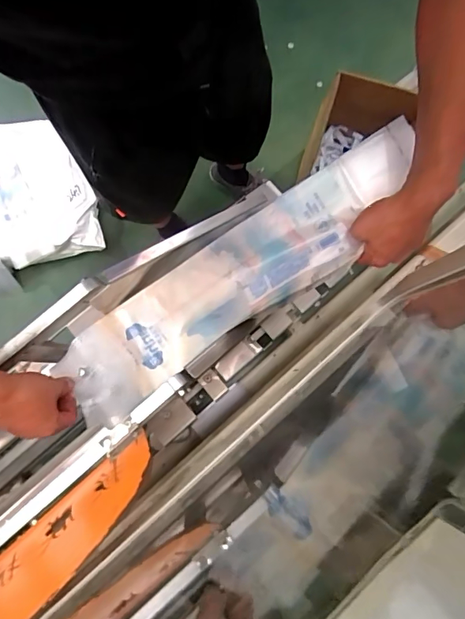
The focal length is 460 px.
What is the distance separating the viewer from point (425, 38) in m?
0.412

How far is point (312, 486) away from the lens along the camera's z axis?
65.2 cm

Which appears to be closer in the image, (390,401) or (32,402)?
(32,402)

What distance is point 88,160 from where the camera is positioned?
0.701 meters

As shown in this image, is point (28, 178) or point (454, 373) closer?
point (454, 373)

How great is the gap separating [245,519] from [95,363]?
0.268 meters

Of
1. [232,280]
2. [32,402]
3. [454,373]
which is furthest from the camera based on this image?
[232,280]

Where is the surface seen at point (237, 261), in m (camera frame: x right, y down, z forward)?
(0.007, -0.067, 0.635)

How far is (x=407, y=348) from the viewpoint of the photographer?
0.570 meters

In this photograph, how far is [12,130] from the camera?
1332mm

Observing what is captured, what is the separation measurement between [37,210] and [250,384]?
783 mm

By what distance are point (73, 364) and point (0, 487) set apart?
320mm

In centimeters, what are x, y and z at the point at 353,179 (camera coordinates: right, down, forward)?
(15.1, -16.3, 57.2)

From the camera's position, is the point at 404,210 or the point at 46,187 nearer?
the point at 404,210

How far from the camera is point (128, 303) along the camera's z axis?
0.665 m

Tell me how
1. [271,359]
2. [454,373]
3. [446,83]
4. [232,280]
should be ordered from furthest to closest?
[271,359] > [232,280] > [454,373] > [446,83]

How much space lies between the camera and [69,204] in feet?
4.246

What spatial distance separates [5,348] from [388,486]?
53.0 centimetres

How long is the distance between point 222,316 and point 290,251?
0.131 m

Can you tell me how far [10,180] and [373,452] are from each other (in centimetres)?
122.5

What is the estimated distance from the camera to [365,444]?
0.622 m

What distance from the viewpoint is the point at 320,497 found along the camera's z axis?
0.661 m

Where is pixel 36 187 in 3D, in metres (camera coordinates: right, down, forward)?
(-0.571, -0.357, 1.309)
